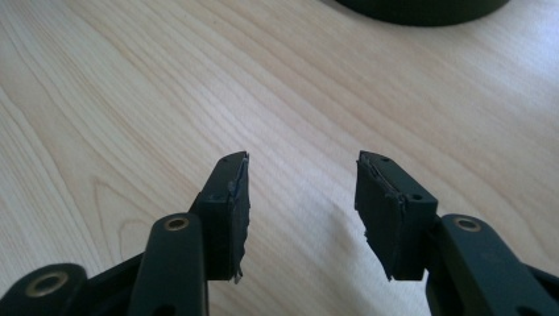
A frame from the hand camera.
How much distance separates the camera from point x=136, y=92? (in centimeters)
17 centimeters
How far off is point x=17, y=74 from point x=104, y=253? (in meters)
0.14 meters
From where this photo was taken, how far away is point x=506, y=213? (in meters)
0.13 meters
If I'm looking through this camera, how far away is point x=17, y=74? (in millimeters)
181 millimeters
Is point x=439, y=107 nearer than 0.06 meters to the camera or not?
No
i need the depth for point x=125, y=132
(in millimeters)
159 millimeters
